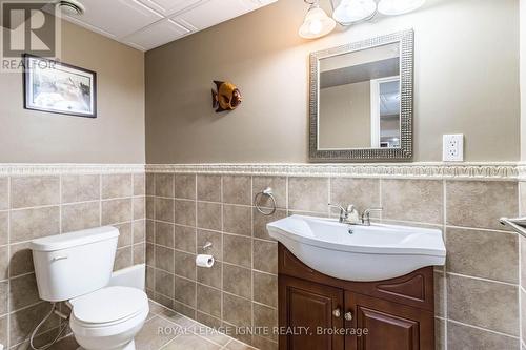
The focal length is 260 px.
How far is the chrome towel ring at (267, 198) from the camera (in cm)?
163.2
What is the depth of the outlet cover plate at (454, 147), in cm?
113.3
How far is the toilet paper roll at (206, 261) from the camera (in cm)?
176.5
